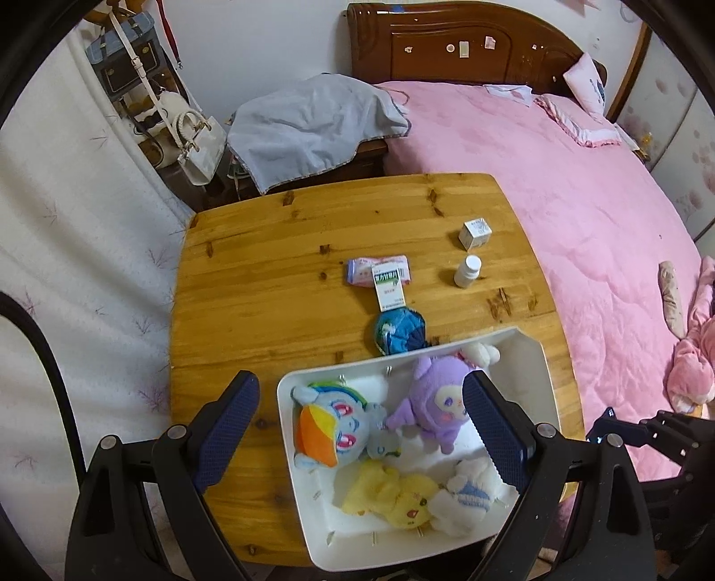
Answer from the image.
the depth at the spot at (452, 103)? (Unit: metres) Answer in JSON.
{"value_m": 0.802}
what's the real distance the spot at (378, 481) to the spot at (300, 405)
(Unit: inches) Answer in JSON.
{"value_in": 5.0}
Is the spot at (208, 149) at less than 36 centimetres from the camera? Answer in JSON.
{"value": false}
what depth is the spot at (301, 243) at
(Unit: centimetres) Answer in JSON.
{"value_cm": 44.2}
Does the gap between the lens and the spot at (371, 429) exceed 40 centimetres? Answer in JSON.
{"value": false}
